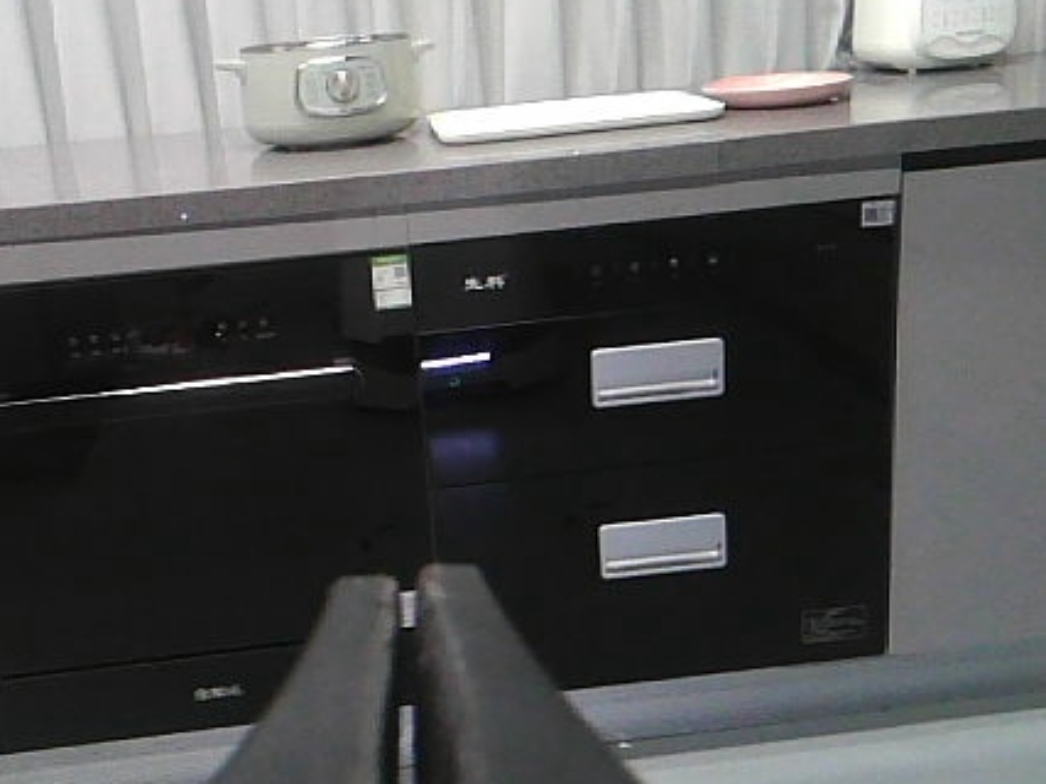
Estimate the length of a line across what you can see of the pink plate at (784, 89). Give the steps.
True size ≈ 20.0 cm
Edge pixels: (701, 89), (848, 89)
Apparent size = 848 − 701 = 147 px
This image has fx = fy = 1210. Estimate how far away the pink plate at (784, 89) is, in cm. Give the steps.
Depth = focal length × true size ÷ apparent size = 1210 × 20.0 ÷ 147 = 164.6 cm
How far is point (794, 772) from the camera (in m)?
1.575
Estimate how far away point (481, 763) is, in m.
0.081
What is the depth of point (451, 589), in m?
0.116
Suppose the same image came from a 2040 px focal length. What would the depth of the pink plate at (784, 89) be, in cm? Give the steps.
Depth = focal length × true size ÷ apparent size = 2040 × 20.0 ÷ 147 = 277.6 cm
